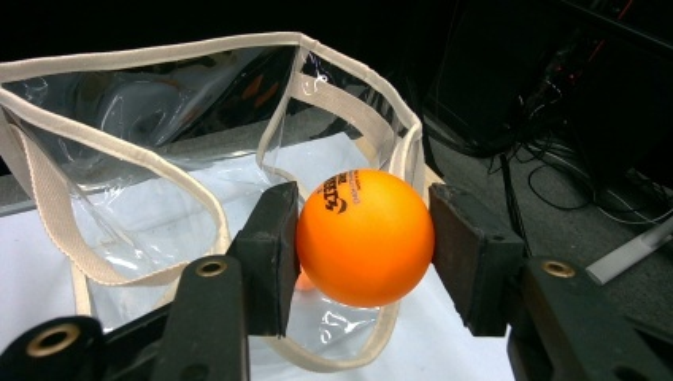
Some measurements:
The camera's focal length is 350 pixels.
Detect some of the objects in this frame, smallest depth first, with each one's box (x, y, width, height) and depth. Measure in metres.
1. black cable: [500, 154, 32, 103], 1.320 m
2. black cable: [427, 129, 84, 30], 1.574 m

